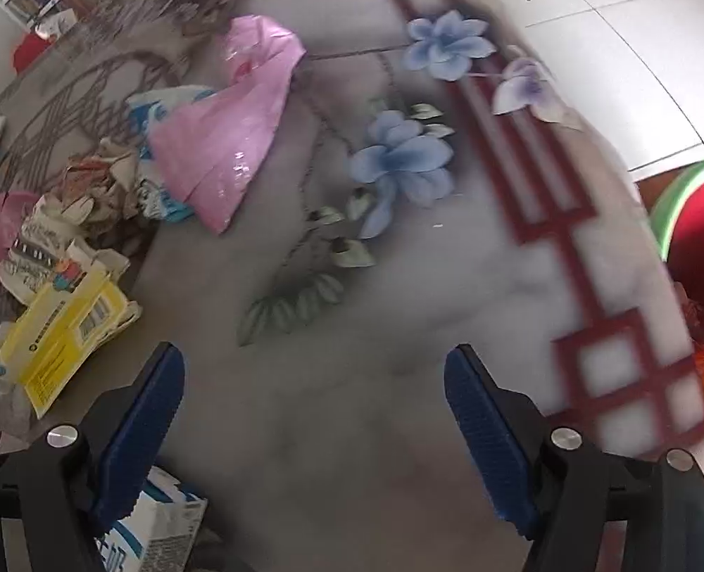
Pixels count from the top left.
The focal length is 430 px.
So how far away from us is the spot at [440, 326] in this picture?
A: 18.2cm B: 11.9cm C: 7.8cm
A
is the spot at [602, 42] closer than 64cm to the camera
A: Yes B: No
B
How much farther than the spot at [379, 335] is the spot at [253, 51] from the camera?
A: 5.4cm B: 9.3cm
A
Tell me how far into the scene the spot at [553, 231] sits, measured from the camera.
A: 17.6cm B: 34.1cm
A
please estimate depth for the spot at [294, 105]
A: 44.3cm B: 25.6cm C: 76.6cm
B
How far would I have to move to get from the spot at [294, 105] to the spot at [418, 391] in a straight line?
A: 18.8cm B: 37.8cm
A
